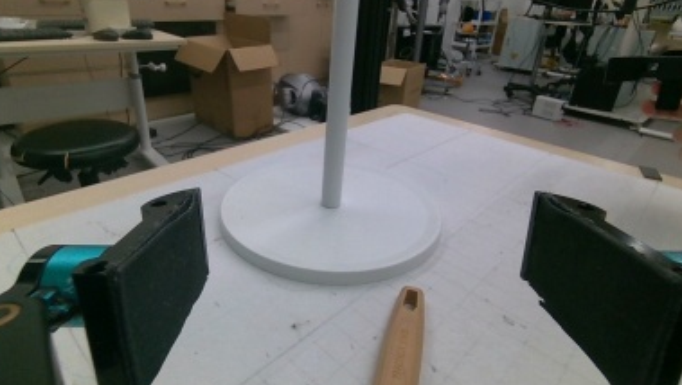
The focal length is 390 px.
**Determine whether the point at (533, 6) is positioned farther from the camera than the wooden handle at (400, 349).**
Yes.

**Estimate the camera's range to the point at (555, 126). Round it.**
2.9 meters.

**Between the point at (233, 27) and the point at (103, 364), what's closest to the camera?**
The point at (103, 364).

**What's the z-distance of the point at (125, 135) from the camera? Round it.**
1.1 meters.

**Find the depth of the point at (524, 94). Round it.**
3.8 meters.

**Compute the norm of the vector from the point at (103, 364) to the wooden handle at (400, 349). Round it.**
0.2 meters.

**Tell me how far it is between the point at (233, 27) and the point at (125, 135). Round it.**
1.7 meters.

